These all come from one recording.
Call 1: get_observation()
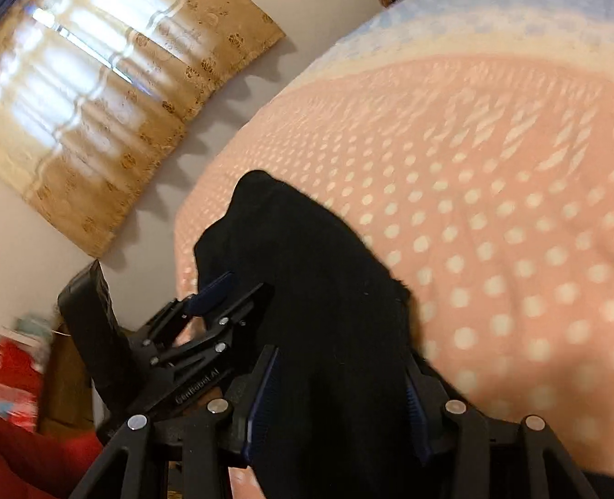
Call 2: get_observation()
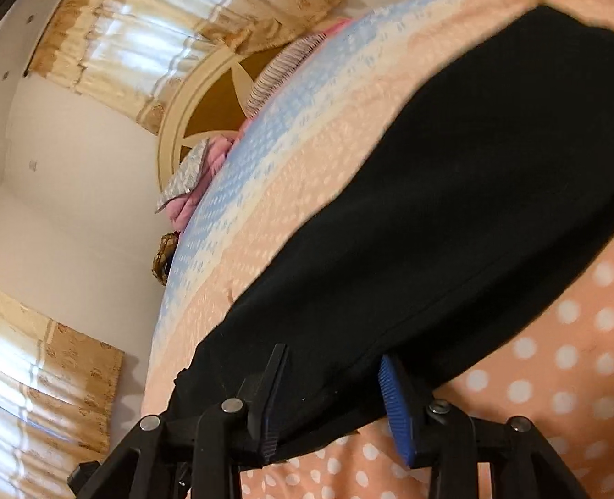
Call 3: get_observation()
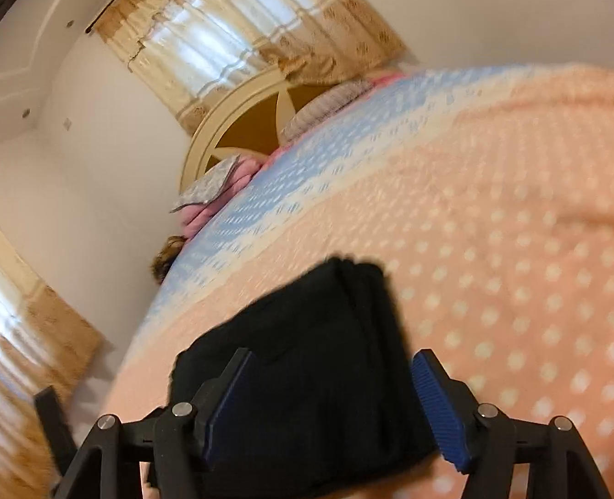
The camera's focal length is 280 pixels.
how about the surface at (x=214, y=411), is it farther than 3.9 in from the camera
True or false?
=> False
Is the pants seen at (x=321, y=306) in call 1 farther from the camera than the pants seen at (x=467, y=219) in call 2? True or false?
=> True
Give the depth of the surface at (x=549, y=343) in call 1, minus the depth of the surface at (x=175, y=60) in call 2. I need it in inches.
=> -47.0 in
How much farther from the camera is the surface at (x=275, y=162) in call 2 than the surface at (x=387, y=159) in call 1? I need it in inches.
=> 11.0 in
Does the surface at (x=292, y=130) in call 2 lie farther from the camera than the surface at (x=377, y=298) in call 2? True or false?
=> True
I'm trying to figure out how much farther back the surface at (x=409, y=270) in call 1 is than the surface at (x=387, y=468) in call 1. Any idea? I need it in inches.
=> 1.8 in
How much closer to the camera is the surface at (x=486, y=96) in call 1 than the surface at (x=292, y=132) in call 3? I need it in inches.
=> 50.1 in
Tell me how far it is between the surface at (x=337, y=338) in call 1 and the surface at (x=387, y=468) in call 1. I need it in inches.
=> 2.7 in
